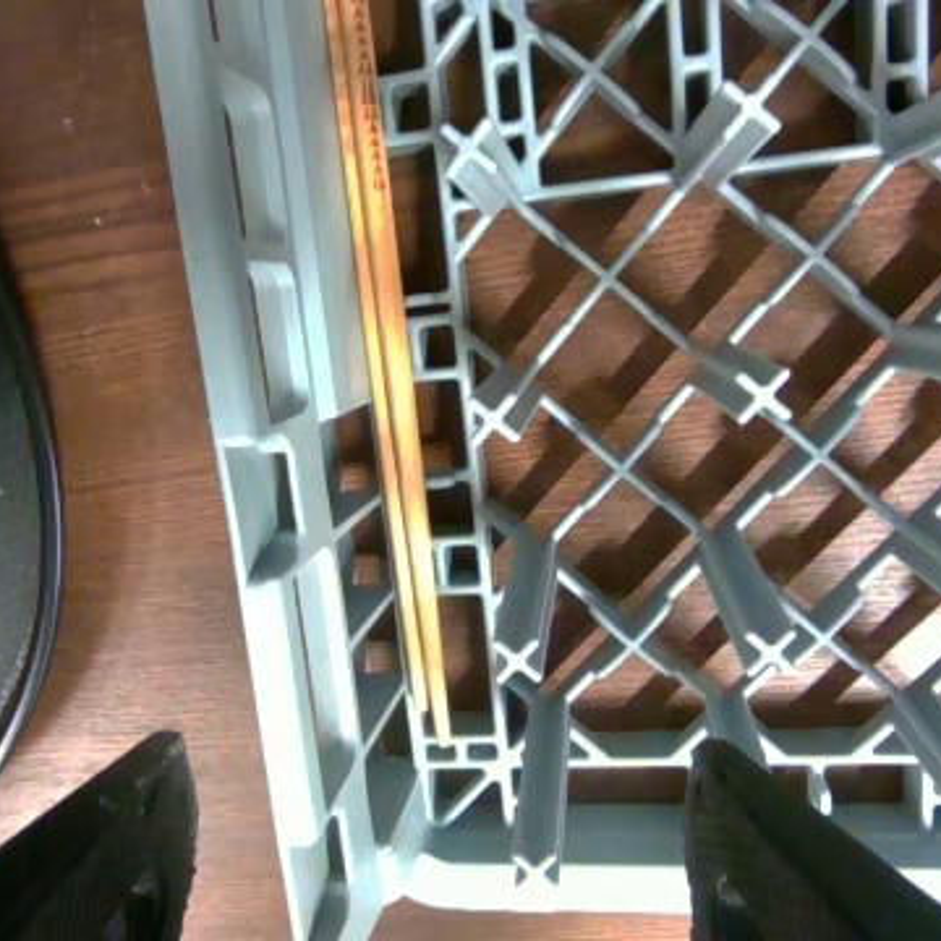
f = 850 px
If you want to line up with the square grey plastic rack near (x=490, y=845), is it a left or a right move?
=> right
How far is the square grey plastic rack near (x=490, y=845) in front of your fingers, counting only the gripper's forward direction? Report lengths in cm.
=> 13.2 cm
